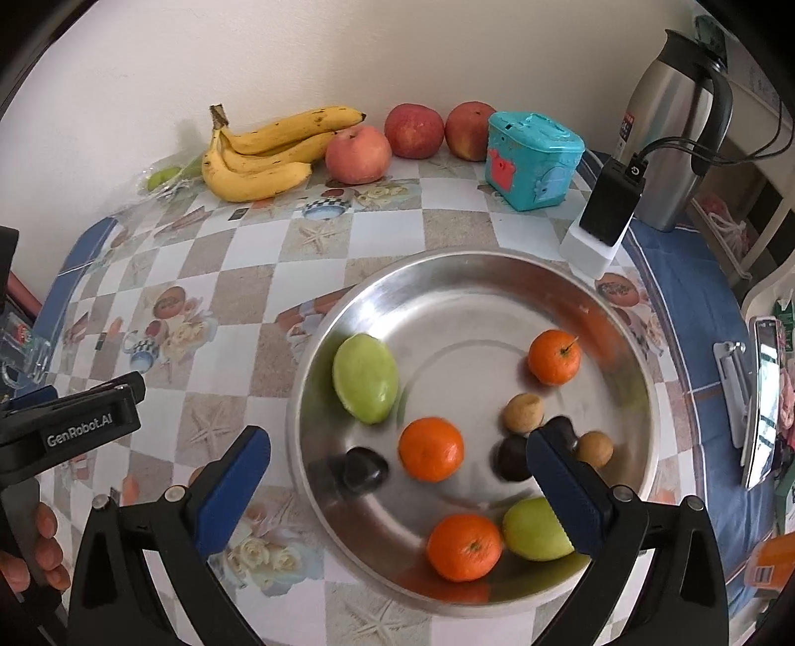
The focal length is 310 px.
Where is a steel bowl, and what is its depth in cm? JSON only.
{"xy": [459, 317], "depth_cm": 21.6}
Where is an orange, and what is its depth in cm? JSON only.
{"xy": [432, 445], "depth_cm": 15.0}
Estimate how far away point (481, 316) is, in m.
0.216
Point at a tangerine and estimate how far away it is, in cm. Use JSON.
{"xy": [553, 355], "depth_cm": 17.1}
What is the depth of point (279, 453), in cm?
18.3
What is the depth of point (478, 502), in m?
0.161
